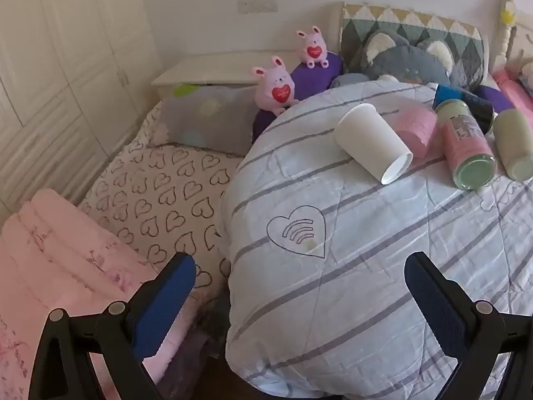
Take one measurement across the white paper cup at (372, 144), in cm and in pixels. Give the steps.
Real span: about 5.9 cm
Edges: (356, 161), (390, 127)
Span in pixels = sqrt((390 - 356)^2 + (161 - 127)^2) = 48 px
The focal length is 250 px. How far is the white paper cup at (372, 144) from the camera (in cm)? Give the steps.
Distance = focal length * real span / span in pixels = 250 * 5.9 / 48 = 30.7 cm
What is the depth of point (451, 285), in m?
0.076
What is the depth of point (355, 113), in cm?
29.8
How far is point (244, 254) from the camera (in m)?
0.258
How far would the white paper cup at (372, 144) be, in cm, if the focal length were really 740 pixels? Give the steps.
Distance = focal length * real span / span in pixels = 740 * 5.9 / 48 = 91.0 cm
